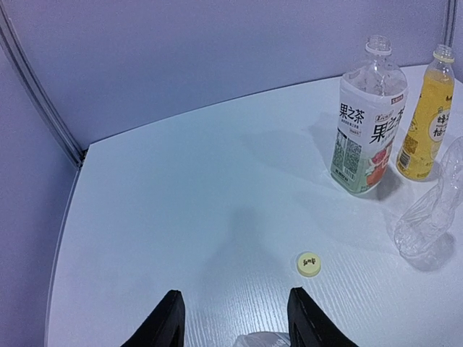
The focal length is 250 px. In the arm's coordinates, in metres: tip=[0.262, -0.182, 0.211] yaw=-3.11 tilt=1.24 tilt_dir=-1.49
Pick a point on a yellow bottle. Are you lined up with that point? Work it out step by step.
Yellow bottle: pixel (417, 155)
Going straight down, the gripper lands at: (253, 340)
Gap right in the picture ≈ 0.276 m
Gap up in the picture ≈ 0.199 m
Picture right, in the arm's axes = (cos(yaw), sin(yaw)) = (cos(-3.11), sin(-3.11)) = (-1.000, -0.032)
Picture up, in the arm's axes = (-sin(yaw), cos(yaw)) = (0.032, -1.000)
Move = gap right × picture right + gap up × picture up = 0.276 × (-1.000, -0.032) + 0.199 × (0.032, -1.000) = (-0.270, -0.208) m
Target = tip + move = (0.262, -0.182) + (-0.270, -0.208) = (-0.008, -0.390) m
Distance to move = √((-0.270)² + (-0.208)²) = 0.341 m
Lined up (within 0.02 m)? 0.341 ≥ 0.02, so no
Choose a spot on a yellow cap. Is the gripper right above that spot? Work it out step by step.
Yellow cap: pixel (309, 264)
Going straight down, the gripper lands at: (253, 340)
Gap right in the picture ≈ 0.077 m
Gap up in the picture ≈ 0.088 m
Picture right, in the arm's axes = (cos(yaw), sin(yaw)) = (cos(-3.11), sin(-3.11)) = (-1.000, -0.032)
Picture up, in the arm's axes = (-sin(yaw), cos(yaw)) = (0.032, -1.000)
Move = gap right × picture right + gap up × picture up = 0.077 × (-1.000, -0.032) + 0.088 × (0.032, -1.000) = (-0.074, -0.090) m
Target = tip + move = (0.262, -0.182) + (-0.074, -0.090) = (0.188, -0.272) m
Distance to move = √((-0.074)² + (-0.090)²) = 0.117 m
Lined up (within 0.02 m)? 0.117 ≥ 0.02, so no
